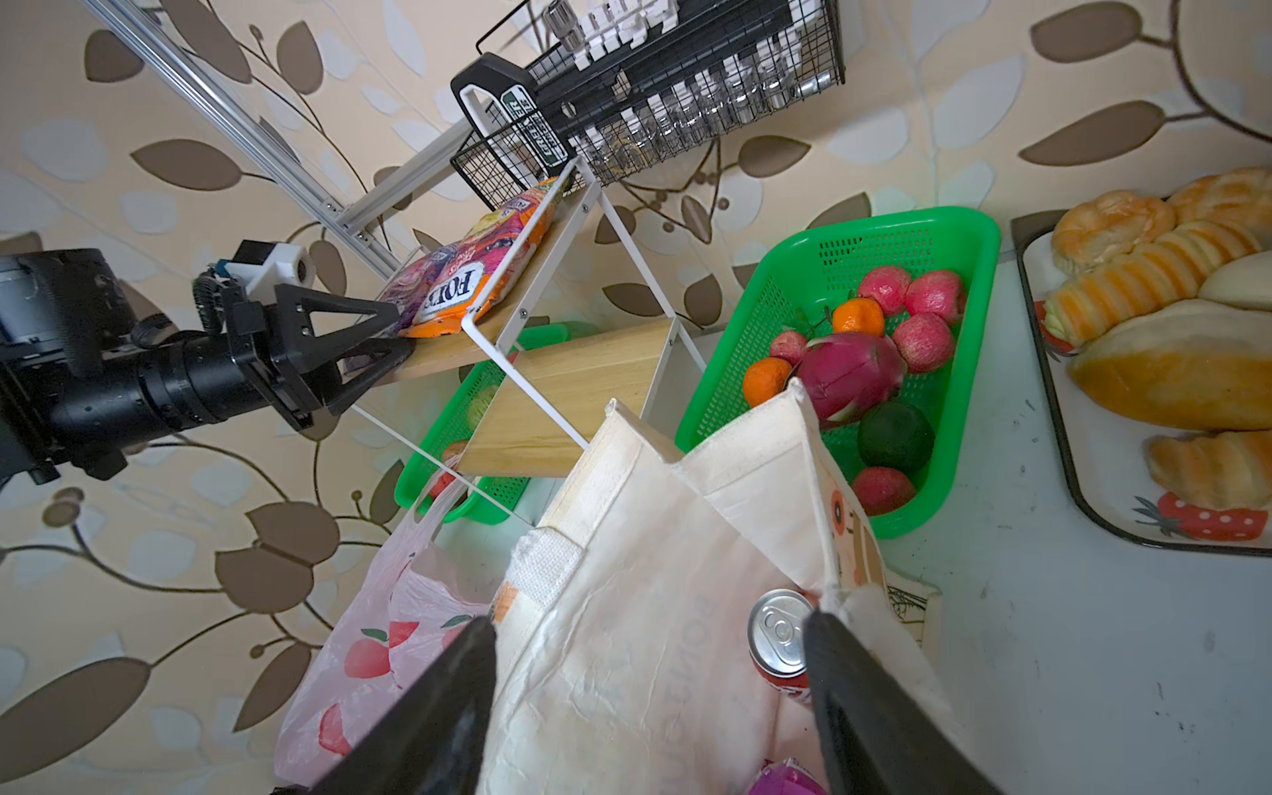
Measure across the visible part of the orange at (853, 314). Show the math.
Physical size ~ 5.6 cm
Edge pixels: (834, 313), (884, 318)
Size in pixels = sqrt((884 - 834)**2 + (318 - 313)**2) = 50 px
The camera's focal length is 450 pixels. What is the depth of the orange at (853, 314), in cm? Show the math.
Depth = focal length * physical size / size in pixels = 450 * 5.6 / 50 = 50.4 cm
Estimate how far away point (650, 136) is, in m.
0.400
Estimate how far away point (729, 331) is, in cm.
56.9
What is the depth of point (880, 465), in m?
0.424
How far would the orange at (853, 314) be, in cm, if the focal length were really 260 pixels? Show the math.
Depth = focal length * physical size / size in pixels = 260 * 5.6 / 50 = 29.1 cm
